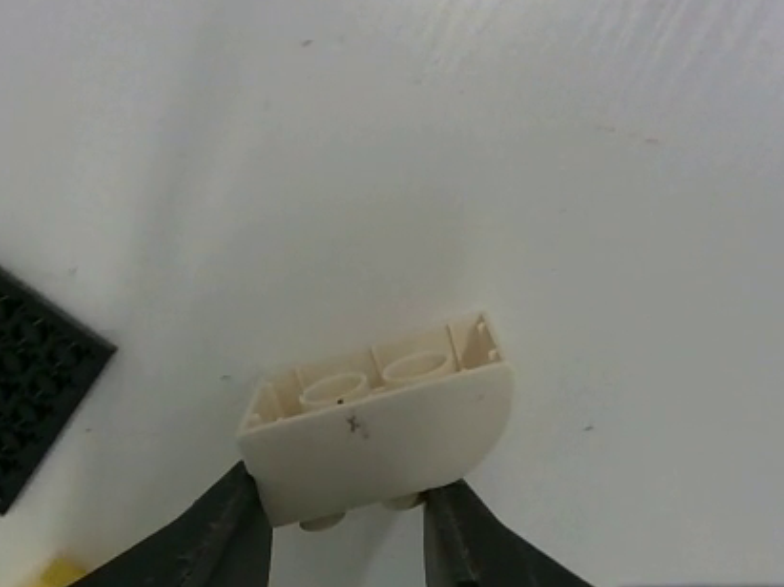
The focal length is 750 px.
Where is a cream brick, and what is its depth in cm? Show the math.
Pixel: (376, 420)
Endpoints: (247, 467), (512, 389)
Size in pixels = sqrt((512 - 247)^2 + (467 - 389)^2) = 276 px
Real size ≈ 4.7 cm
Depth = focal length * real size / size in pixels = 750 * 4.7 / 276 = 12.8 cm
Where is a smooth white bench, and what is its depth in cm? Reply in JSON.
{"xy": [681, 162], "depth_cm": 13.8}
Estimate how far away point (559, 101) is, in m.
0.135
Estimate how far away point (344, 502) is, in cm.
13.3
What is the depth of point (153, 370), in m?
0.154
